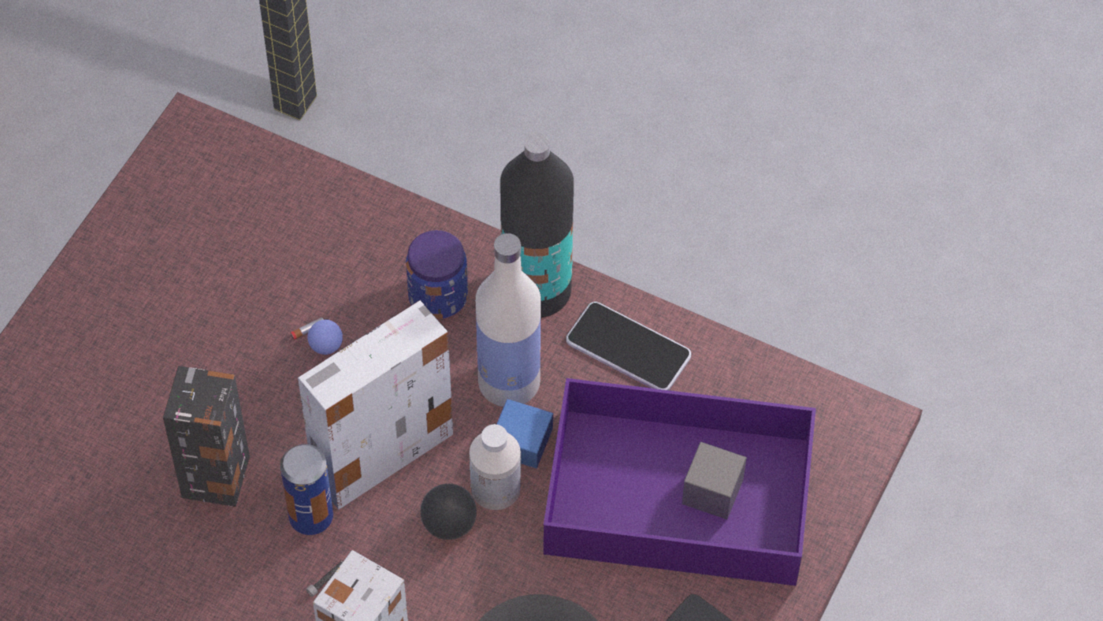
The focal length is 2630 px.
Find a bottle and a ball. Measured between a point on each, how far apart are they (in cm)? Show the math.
Bottle: pixel (495, 468), depth ≈ 305.7 cm
Ball: pixel (448, 511), depth ≈ 306.1 cm
Gap in the image plane ≈ 7.4 cm
Depth gap = 306.1 − 305.7 = 0.4 cm
Straight-line distance = √(gap in the image plane² + depth gap²) = √(7.4² + 0.4²) = 7.4 cm
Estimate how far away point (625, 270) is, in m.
4.451
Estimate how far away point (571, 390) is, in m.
3.160
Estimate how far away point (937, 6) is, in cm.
476.2
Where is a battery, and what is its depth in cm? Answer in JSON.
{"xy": [303, 329], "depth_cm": 325.6}
